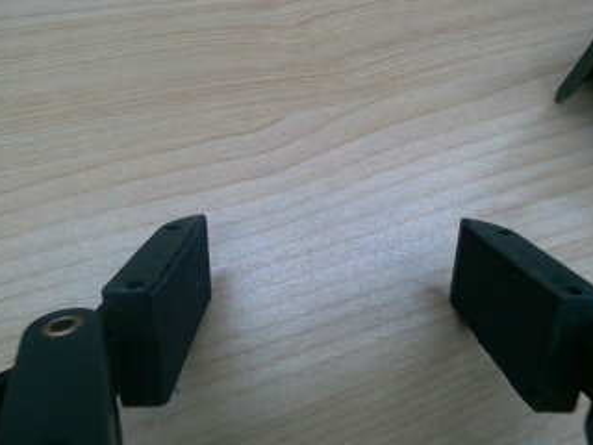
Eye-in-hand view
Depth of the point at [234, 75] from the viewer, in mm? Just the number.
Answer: 150
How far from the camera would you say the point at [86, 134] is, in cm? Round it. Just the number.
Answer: 13
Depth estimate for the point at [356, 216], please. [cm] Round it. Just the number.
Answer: 12
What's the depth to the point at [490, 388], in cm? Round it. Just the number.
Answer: 10
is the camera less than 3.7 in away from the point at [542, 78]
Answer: nope
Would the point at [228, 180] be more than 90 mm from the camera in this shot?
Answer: yep
